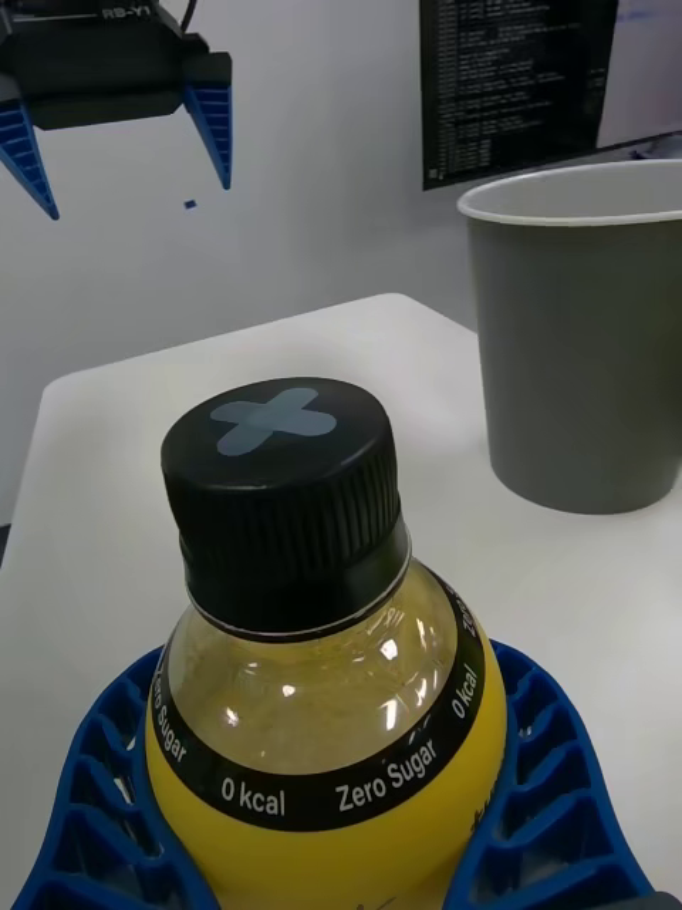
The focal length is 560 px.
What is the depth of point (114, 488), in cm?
57.1
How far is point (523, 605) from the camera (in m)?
0.38
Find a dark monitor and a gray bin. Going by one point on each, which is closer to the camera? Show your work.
Dark monitor: at (520, 86), depth ≈ 142.9 cm
Gray bin: at (581, 343), depth ≈ 35.9 cm
Depths: 35.9 < 142.9
Answer: gray bin
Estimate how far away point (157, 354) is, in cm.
89.1
